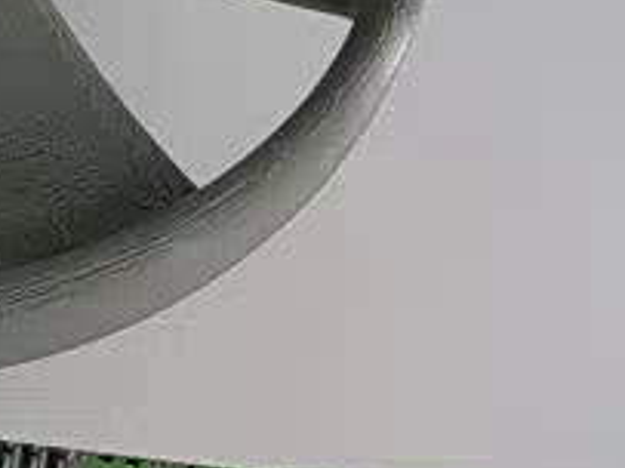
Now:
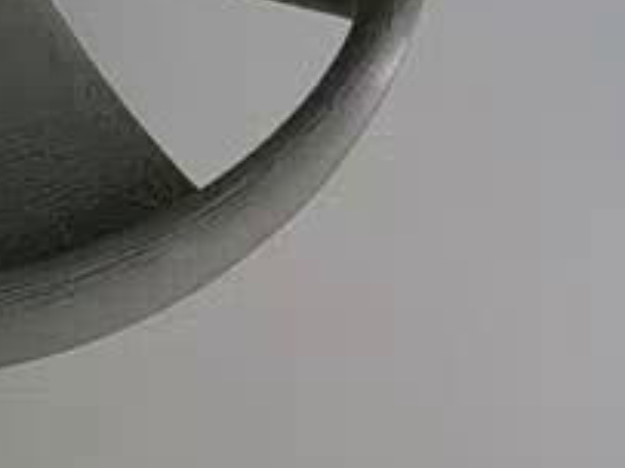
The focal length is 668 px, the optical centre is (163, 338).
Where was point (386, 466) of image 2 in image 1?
[384, 193]
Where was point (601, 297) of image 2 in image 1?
[597, 62]
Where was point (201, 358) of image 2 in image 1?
[220, 89]
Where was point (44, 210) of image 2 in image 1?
moved
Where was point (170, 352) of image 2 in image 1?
[192, 82]
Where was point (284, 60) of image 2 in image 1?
out of view
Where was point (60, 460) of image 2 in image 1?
hidden
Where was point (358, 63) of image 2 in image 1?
on the gripper
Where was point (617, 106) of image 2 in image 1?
out of view
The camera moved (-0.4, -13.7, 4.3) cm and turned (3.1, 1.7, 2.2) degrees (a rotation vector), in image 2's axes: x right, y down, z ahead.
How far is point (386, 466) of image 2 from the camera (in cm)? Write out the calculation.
Same point in image 1: (384, 193)
Lens distortion: small
Without the rotation = (384, 193) rotated by (-3.1, -1.7, -2.2) degrees = (355, 224)
Parallax in y = 224 - 466 = -242 px
Pixels from centre = 224 - 338 = -114 px
Depth = (focal length * move down - pixels from centre * move ahead) / parallax = (668 * (-13.7) - (-114) * 4.3) / (-242) = (-9151.6 - (-490.2)) / (-242) = -8661.4 / (-242) = 35.8 cm
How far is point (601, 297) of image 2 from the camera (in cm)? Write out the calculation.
Same point in image 1: (597, 62)
Lens distortion: too large to triangulate
Depth by eye: about 38.7 cm
